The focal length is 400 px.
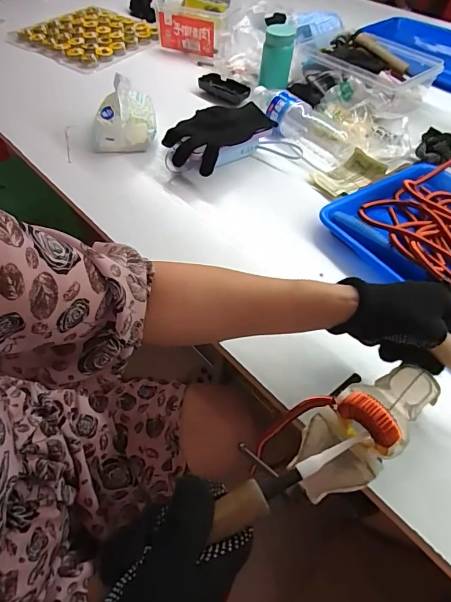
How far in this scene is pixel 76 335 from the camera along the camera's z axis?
30.1 cm

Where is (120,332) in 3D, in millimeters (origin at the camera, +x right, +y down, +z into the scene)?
(-83, 24, 305)

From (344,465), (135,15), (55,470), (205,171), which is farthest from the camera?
(135,15)

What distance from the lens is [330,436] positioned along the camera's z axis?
312 millimetres

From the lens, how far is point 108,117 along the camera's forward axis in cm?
60.3

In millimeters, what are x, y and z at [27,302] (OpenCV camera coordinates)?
(-122, 1, 235)

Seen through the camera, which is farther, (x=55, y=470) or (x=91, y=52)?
(x=91, y=52)

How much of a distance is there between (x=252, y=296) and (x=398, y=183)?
38.9 cm

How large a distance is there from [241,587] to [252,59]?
102.3 centimetres

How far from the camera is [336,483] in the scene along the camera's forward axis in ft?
0.991

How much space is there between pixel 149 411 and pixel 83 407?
8.6cm

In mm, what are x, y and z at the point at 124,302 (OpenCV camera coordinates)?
(-78, 0, 299)

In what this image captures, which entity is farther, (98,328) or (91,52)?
(91,52)

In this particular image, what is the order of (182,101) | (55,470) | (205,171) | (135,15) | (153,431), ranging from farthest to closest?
(135,15) > (182,101) > (205,171) > (153,431) > (55,470)

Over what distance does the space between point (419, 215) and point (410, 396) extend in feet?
1.085

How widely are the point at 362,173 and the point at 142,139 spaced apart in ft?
1.202

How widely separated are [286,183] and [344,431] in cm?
42.2

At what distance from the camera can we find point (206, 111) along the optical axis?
620 mm

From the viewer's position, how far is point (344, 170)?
2.142ft

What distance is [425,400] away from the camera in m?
0.358

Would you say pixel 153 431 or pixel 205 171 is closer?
pixel 153 431

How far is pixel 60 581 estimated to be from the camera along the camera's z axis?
0.468m

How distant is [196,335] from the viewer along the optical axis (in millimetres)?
374
